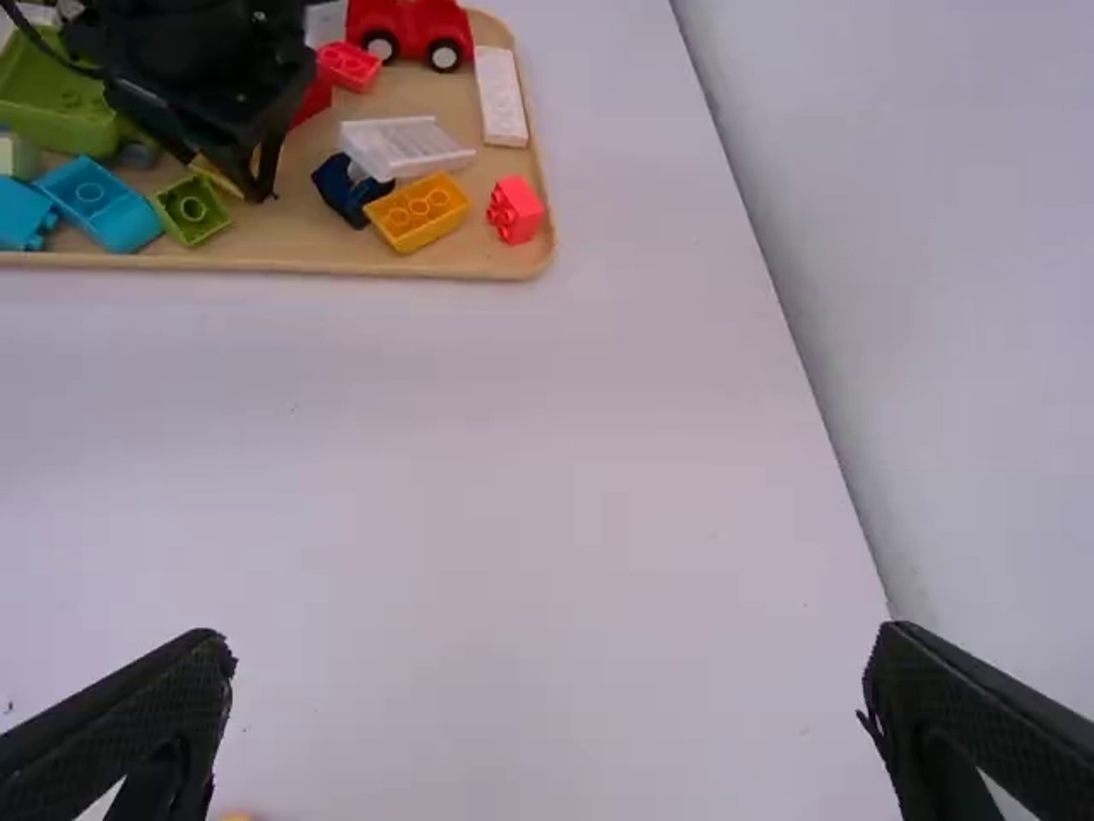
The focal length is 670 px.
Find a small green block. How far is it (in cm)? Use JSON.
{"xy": [190, 209], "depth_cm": 38.8}
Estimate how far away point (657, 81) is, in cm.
59.6
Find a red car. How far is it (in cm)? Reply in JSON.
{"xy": [407, 29], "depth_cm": 49.3}
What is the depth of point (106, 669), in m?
0.296
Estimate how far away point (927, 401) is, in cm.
42.2
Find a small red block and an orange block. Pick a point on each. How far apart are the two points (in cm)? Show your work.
Small red block: at (515, 209), depth: about 43.8 cm
Orange block: at (419, 212), depth: about 42.4 cm
Difference across the image: about 6.0 cm
Depth difference = 43.8 - 42.4 = 1.4 cm
Distance = sqrt(difference across the image^2 + depth difference^2) = sqrt(6.0^2 + 1.4^2) = 6.2 cm
